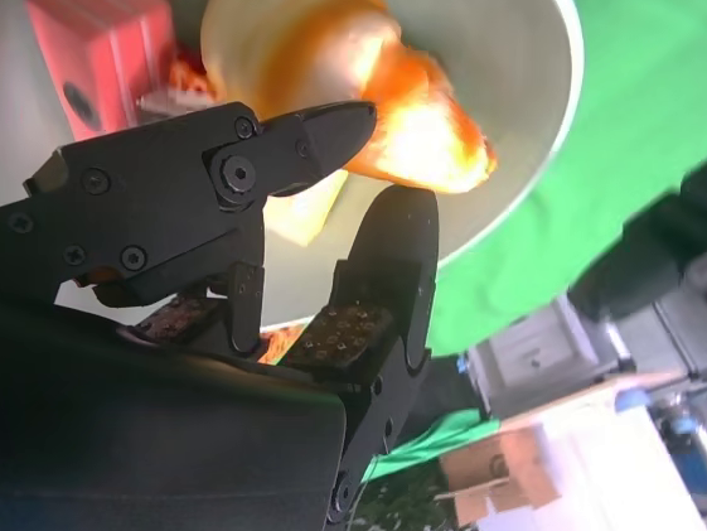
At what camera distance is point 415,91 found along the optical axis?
12.5 centimetres

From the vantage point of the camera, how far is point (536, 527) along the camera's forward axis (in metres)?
2.355

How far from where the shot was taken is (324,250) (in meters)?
0.234

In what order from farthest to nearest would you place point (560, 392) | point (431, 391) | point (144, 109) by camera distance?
point (560, 392), point (431, 391), point (144, 109)

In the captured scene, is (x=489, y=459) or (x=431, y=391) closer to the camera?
(x=431, y=391)

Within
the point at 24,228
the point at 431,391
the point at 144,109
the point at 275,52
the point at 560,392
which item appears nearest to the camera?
the point at 24,228

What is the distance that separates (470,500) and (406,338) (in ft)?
8.366

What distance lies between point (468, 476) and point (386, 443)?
243.6 centimetres

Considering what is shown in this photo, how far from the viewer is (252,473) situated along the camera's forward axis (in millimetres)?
70

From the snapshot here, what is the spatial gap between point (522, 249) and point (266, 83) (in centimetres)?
40.4

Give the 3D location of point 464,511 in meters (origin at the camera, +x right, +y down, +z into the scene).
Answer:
(0.535, 1.186, 2.336)

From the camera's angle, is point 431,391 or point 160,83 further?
point 431,391

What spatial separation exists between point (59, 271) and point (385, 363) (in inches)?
2.42

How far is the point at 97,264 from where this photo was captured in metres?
0.071

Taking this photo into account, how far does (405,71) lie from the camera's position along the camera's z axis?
0.128 meters

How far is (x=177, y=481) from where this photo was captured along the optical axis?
62mm

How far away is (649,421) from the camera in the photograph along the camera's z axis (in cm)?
205.1

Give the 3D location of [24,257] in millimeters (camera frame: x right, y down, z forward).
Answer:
(-44, -1, 65)

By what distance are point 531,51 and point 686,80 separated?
9.46 inches

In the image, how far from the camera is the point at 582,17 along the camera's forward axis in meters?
0.249

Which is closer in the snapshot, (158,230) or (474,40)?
(158,230)

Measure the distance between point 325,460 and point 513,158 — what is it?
15.2 cm

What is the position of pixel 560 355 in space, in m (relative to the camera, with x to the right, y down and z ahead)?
(0.873, 0.379, 2.062)
